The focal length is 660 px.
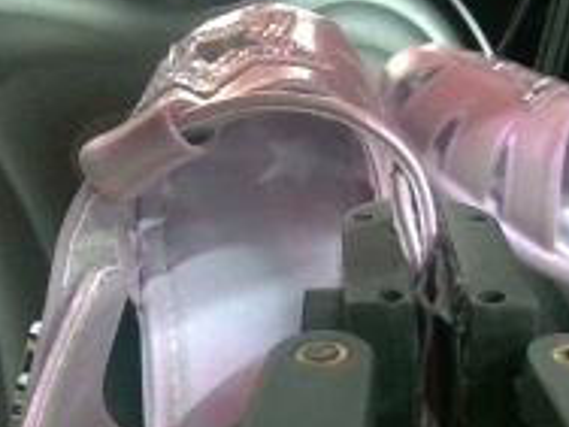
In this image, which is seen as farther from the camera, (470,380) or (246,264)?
(246,264)

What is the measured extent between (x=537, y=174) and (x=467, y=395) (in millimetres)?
112

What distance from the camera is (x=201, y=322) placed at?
0.134 meters

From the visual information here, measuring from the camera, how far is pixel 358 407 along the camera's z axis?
2.67 inches

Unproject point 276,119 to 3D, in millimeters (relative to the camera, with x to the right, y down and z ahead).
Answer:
(-1, -19, 139)

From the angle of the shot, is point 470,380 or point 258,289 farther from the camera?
point 258,289

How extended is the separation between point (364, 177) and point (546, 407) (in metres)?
0.081

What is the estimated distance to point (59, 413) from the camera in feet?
0.420

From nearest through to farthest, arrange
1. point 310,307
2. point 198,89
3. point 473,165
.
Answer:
point 310,307 < point 198,89 < point 473,165

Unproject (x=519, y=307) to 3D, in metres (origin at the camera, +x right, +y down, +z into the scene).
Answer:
(0.030, 0.012, 0.081)

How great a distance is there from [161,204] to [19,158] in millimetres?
90

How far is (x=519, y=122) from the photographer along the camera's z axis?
182 mm

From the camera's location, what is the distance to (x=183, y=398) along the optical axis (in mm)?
120

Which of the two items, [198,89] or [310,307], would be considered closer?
[310,307]

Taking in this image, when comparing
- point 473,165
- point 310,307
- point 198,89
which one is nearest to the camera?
point 310,307

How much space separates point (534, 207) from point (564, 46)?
1.209 meters

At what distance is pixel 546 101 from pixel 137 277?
0.400 feet

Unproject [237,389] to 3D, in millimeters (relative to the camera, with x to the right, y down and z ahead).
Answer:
(-8, 31, 117)

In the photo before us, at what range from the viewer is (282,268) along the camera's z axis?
5.47 inches

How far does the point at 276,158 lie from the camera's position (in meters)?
0.145

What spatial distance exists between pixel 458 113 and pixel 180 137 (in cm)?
10.1

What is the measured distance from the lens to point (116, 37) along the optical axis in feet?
0.844

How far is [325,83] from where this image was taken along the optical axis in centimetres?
13.5
